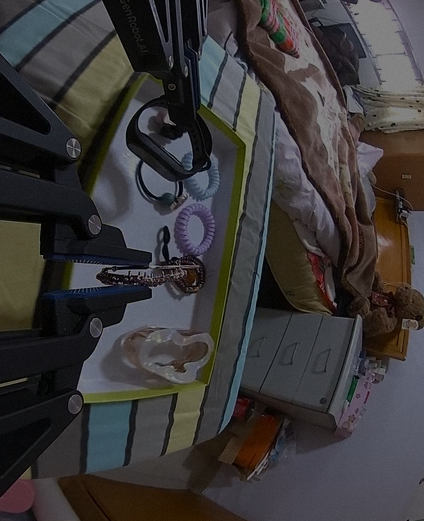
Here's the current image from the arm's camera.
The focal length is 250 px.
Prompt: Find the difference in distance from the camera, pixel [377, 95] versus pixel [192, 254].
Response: 141.3cm

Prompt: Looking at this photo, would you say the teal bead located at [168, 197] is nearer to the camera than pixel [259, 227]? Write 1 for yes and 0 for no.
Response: 1

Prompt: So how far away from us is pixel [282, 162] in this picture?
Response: 58.1cm

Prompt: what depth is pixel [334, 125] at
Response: 108.8cm

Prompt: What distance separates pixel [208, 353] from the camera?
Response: 23.3cm

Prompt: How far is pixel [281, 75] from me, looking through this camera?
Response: 53.8cm

